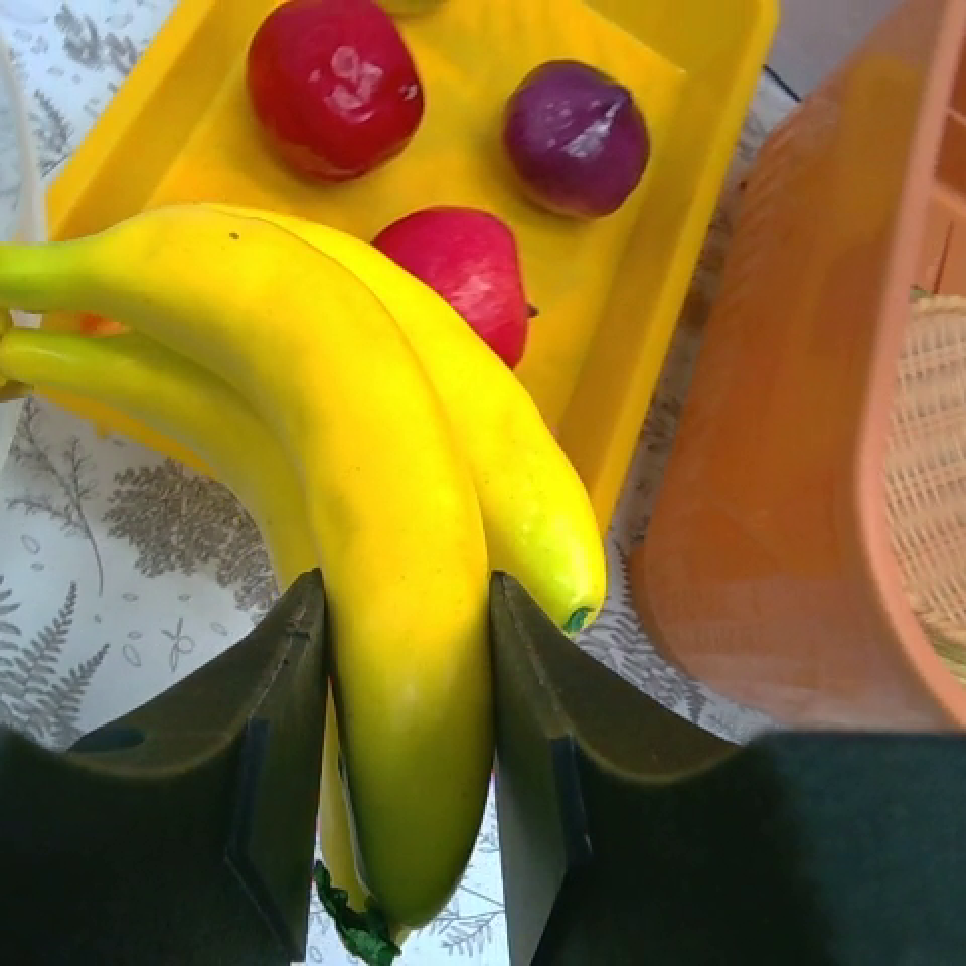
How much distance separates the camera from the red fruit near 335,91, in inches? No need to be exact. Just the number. 13
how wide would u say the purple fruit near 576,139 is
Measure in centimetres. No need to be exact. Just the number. 7
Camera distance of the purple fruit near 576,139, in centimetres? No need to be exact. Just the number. 37
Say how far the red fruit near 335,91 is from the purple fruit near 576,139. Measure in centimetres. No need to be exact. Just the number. 12
